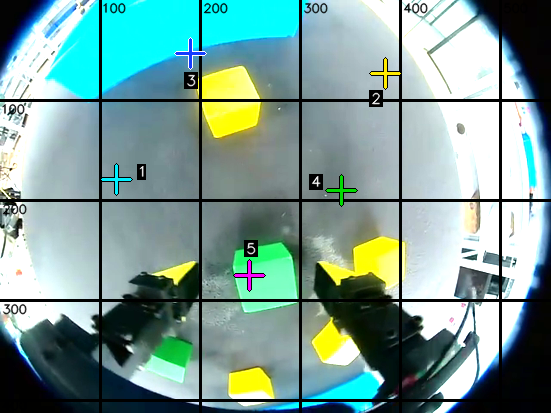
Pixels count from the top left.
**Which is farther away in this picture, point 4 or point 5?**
Point 4

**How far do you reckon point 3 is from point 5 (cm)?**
About 17.2 centimetres

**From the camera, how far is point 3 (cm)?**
About 10.7 centimetres

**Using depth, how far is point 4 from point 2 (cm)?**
About 14.5 centimetres

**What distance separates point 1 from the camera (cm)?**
About 10.2 centimetres

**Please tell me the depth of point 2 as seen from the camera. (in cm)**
About 12.1 centimetres

